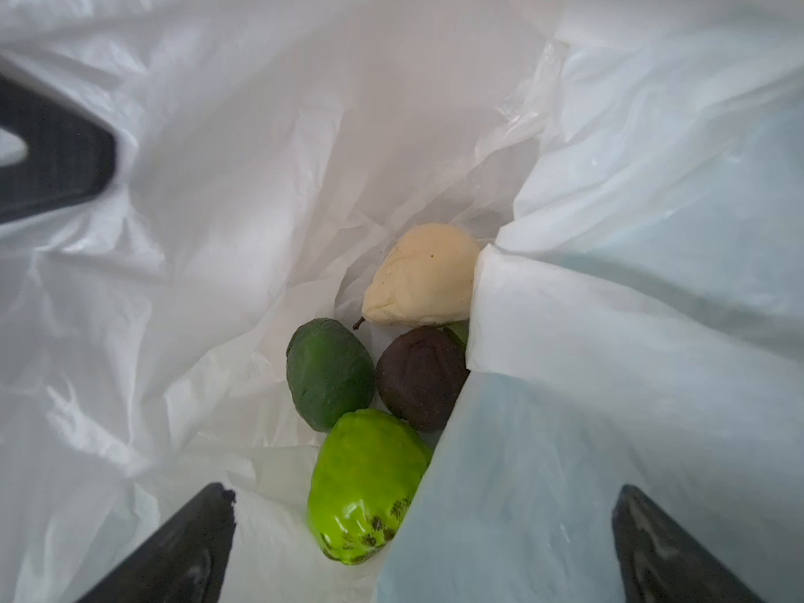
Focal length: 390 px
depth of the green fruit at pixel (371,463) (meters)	0.21
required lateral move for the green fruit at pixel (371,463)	left
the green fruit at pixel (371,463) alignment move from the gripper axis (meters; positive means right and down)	(-0.03, 0.09)
